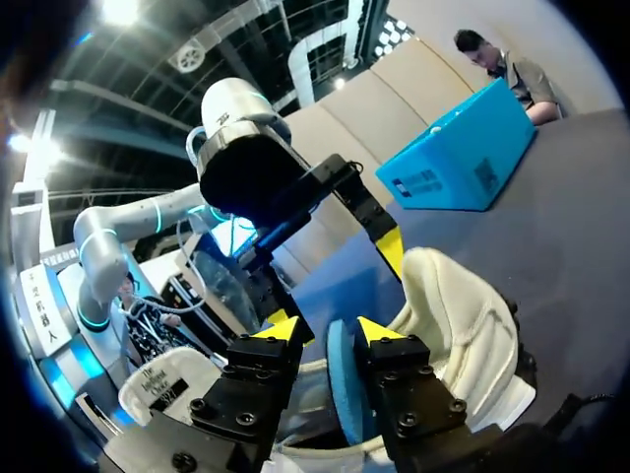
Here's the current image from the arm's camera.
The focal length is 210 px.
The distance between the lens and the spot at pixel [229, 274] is 7.6 feet.
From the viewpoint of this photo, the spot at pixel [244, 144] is 0.4 feet away.
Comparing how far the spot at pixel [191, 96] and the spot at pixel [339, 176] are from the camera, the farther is the spot at pixel [191, 96].
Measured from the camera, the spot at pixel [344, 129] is 6.5 feet away.
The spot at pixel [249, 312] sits 7.9 feet from the camera.
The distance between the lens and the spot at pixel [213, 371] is 0.3 feet.
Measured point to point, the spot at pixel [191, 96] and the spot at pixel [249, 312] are 14.7 feet apart.
